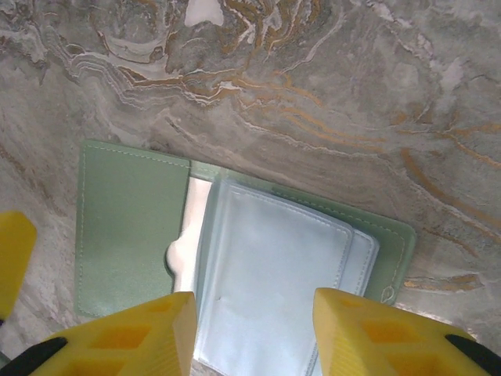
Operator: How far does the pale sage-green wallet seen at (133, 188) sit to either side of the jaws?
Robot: From here, 6.8 centimetres to the left.
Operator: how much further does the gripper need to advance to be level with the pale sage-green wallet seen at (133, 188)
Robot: I'd say 8.9 centimetres.
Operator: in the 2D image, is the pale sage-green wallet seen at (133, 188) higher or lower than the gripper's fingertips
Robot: In the 2D image, the pale sage-green wallet seen at (133, 188) appears higher than the gripper's fingertips.
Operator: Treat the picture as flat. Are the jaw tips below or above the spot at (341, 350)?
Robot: The jaw tips appear above the spot at (341, 350) in the picture.
